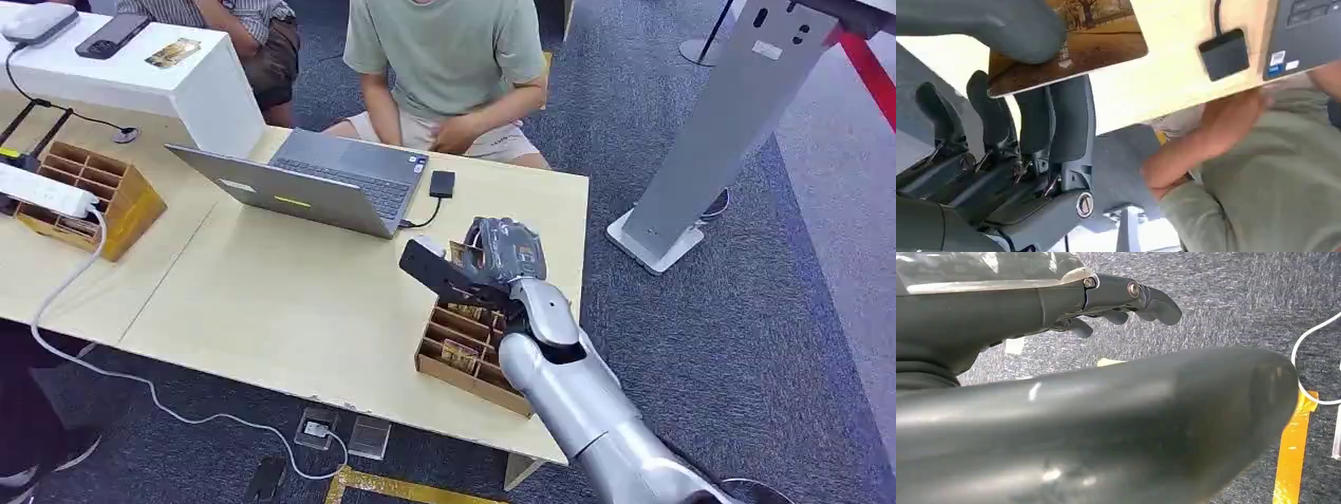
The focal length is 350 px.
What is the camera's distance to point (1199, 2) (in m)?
0.37

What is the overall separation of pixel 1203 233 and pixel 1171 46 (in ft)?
1.36

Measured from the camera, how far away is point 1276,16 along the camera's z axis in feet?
1.31

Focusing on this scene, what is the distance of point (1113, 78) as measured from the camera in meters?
0.46

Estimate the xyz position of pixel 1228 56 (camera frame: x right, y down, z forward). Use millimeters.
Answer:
(134, -85, 441)

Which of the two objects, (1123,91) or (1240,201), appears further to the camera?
(1240,201)

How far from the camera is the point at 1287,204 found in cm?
65.4

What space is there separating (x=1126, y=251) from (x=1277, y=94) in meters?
2.72

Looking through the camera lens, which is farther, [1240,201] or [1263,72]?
[1240,201]

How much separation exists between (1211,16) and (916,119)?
1.59 meters

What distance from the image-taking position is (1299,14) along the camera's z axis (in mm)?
401

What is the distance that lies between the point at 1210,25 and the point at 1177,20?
4.5 cm

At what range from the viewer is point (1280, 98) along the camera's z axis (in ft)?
2.70

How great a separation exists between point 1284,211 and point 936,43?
0.62 meters

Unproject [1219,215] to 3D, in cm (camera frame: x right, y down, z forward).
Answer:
(19.7, 17.7, 70.4)

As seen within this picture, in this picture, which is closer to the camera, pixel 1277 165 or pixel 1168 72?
pixel 1168 72

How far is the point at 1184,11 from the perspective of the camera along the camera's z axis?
1.234 feet

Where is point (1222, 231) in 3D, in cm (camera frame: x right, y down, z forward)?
(19.8, 20.2, 68.4)

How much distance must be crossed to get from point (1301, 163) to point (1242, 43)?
1.254ft

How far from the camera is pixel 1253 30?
428 millimetres

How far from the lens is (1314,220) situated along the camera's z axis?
61.6cm
